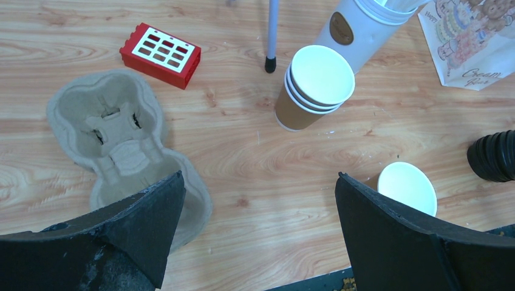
from the fingertips, is the cup at (317, 89) under 49 centimetres away
Yes.
